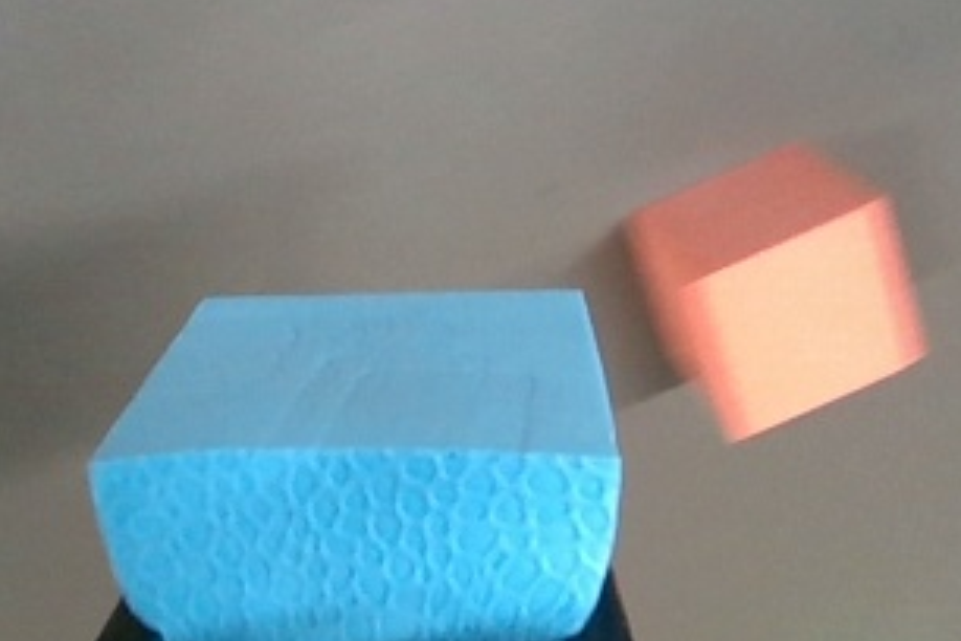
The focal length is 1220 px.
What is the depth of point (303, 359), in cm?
16.0
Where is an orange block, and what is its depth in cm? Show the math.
Pixel: (770, 268)
Edge pixels: (732, 169), (831, 400)
Apparent span = sqrt((831 - 732)^2 + (400 - 169)^2) = 251 px
True span: about 8.2 cm
Depth = focal length * true span / apparent span = 1220 * 8.2 / 251 = 39.9 cm
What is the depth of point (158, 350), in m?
0.39
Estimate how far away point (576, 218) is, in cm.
40.7
